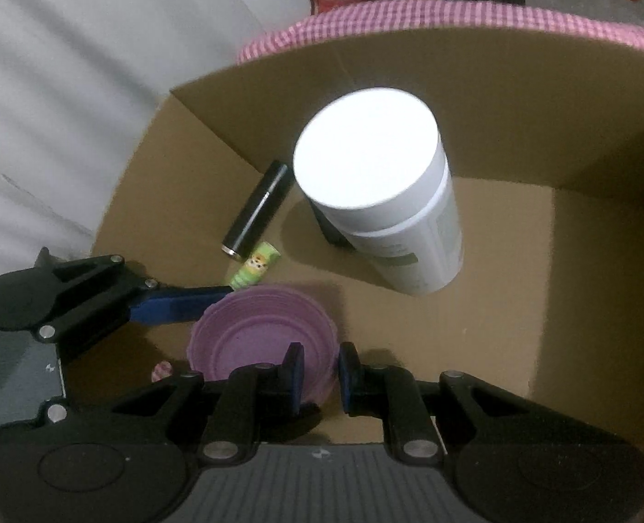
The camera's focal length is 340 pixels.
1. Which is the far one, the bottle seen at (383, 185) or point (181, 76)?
point (181, 76)
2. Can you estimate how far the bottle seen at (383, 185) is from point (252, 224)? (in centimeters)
15.8cm
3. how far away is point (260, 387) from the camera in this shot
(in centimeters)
8.9cm
